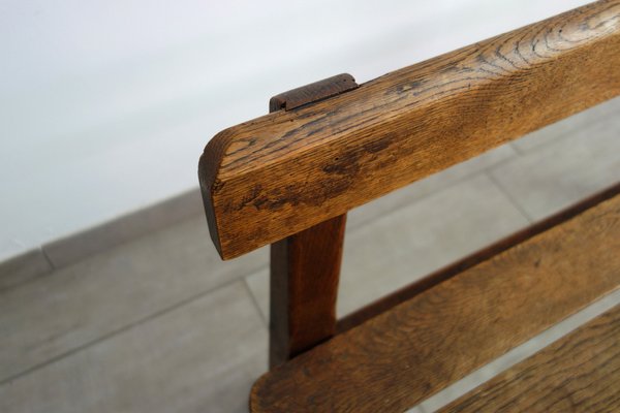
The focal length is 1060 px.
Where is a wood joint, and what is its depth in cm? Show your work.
Position in the image: (312, 92)
Endpoints: (269, 106), (354, 80)
Apparent span = sqrt((354 - 269)^2 + (106 - 80)^2) = 89 px
True span ≈ 5.5 cm
Depth = focal length * true span / apparent span = 1060 * 5.5 / 89 = 65.5 cm
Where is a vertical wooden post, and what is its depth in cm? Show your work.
Position in the image: (306, 259)
Endpoints: (293, 356), (320, 82)
Apparent span = sqrt((320 - 293)^2 + (356 - 82)^2) = 275 px
True span ≈ 20.0 cm
Depth = focal length * true span / apparent span = 1060 * 20.0 / 275 = 77.1 cm
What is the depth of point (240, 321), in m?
1.12
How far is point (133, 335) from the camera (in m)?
1.11
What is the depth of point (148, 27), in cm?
90.4
